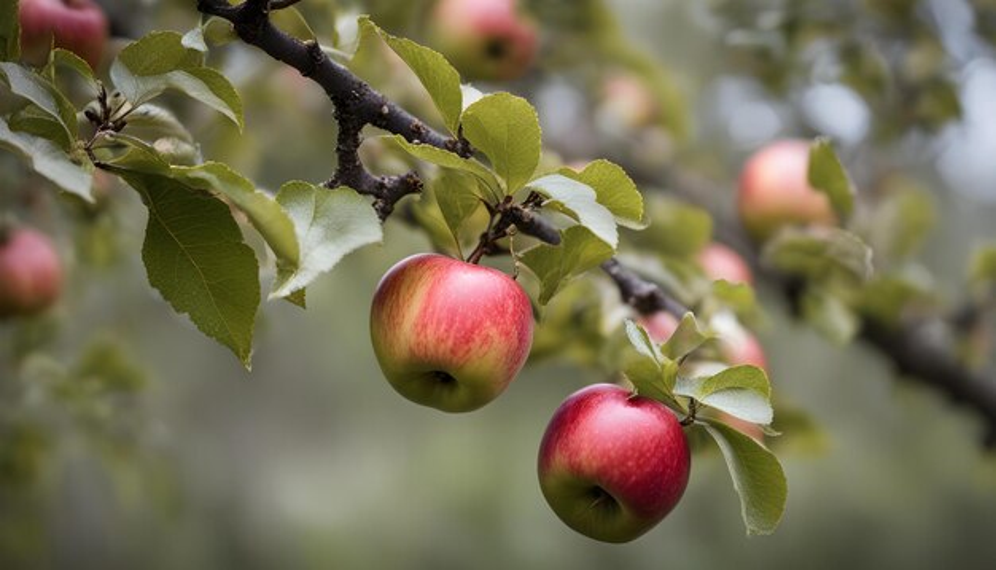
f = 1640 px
In this picture, how far from the camera is the spot at (514, 10) (metres)? Just the number. 1.274
I need the depth offset of the blurred apple in background near (780, 190) relative to the cluster of leaves near (718, 395), please. [metres] Just the number. 0.607
How far back from the lens is the ripe apple near (449, 331) (metres)? Just the number. 0.702
Which of the spot at (829, 48) or the spot at (142, 174) is the shorter distance from the camera? spot at (142, 174)
How far is the green leaf near (199, 260) from me, looking through this camera (metres)? Just the number. 0.684
Quick one: depth of the spot at (729, 384) (metres)? Just the number. 0.713
